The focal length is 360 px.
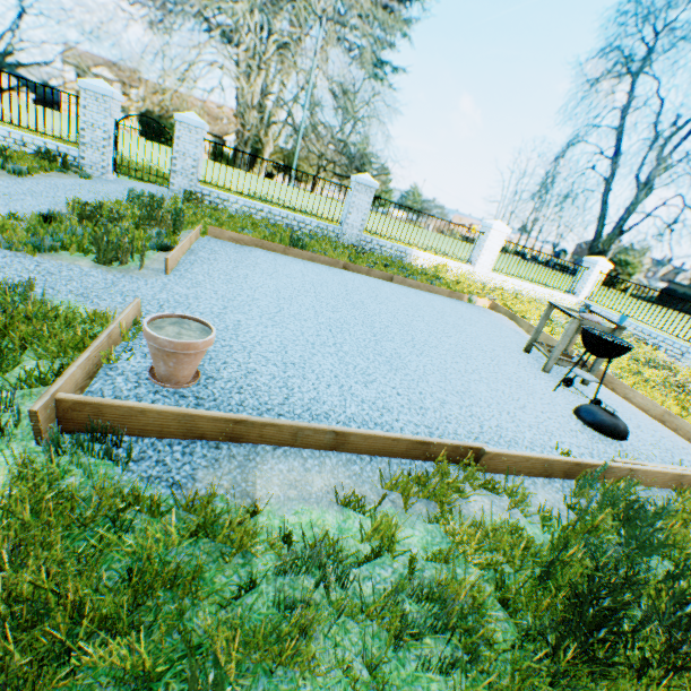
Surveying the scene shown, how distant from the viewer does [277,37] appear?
52.1 m

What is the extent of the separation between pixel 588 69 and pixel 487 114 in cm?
1336

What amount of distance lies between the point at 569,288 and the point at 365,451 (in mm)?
16968

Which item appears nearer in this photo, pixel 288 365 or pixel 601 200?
pixel 288 365

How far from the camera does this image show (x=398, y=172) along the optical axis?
62.2 metres

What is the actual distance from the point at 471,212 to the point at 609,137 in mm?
20892

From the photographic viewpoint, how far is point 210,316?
4.18 metres

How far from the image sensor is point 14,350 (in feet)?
9.05

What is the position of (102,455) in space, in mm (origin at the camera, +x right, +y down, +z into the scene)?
(-1485, 670, 2225)

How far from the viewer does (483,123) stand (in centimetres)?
5716

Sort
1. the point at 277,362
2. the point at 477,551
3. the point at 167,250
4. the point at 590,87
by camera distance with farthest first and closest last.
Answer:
the point at 590,87 > the point at 167,250 > the point at 277,362 > the point at 477,551

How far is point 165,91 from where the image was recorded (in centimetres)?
5250

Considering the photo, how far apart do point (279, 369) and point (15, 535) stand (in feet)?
6.93

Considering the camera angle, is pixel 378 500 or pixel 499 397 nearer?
pixel 378 500

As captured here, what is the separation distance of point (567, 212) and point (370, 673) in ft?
233

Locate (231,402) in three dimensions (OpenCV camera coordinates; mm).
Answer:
(-896, 443, 2844)

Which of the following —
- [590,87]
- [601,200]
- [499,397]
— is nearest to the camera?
[499,397]

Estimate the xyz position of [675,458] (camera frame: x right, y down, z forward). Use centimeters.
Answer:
(410, 141, 448)

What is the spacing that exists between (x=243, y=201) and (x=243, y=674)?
12315 millimetres

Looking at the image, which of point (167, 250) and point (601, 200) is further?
point (601, 200)

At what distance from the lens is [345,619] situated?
5.93 ft

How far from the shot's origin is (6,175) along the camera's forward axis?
25.2ft

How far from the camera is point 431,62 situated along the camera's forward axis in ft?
176
